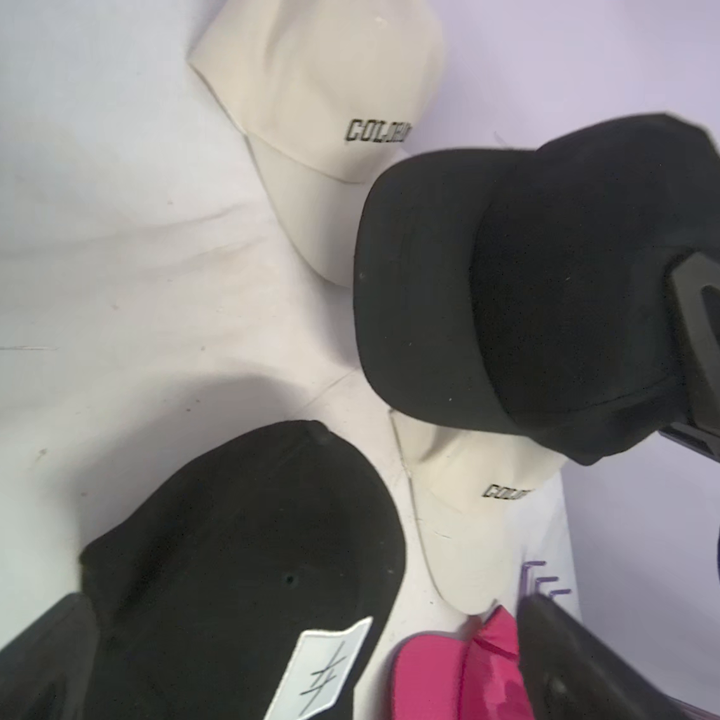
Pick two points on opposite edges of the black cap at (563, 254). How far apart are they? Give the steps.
True size ≈ 17.1 cm
Opposite edges: (544, 146), (601, 456)
Size in pixels = √((601 - 544)² + (456 - 146)²) = 315 px
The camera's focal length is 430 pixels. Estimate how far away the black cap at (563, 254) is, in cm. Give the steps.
Depth = focal length · true size / size in pixels = 430 · 17.1 / 315 = 23.3 cm
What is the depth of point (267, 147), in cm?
29.4
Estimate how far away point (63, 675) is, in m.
0.080
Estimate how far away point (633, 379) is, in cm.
21.2
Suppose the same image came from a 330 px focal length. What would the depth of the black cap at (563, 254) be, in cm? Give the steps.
Depth = focal length · true size / size in pixels = 330 · 17.1 / 315 = 17.9 cm
